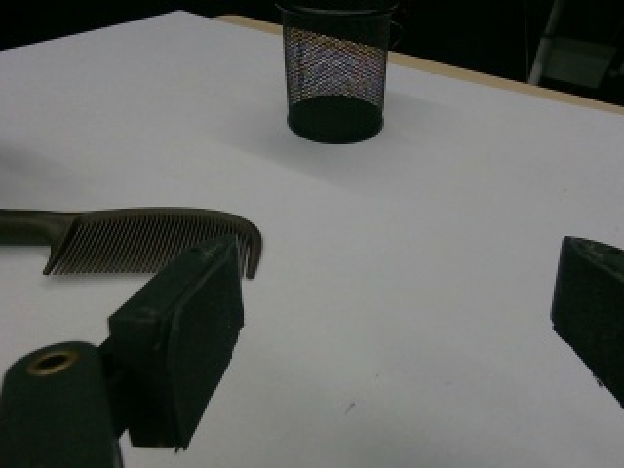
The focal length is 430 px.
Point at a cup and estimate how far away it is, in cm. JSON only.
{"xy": [336, 32], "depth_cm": 28.4}
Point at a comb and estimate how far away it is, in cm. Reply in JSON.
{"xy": [112, 240], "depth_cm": 23.3}
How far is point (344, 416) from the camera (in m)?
0.174
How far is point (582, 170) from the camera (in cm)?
32.9
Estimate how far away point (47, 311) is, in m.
0.205
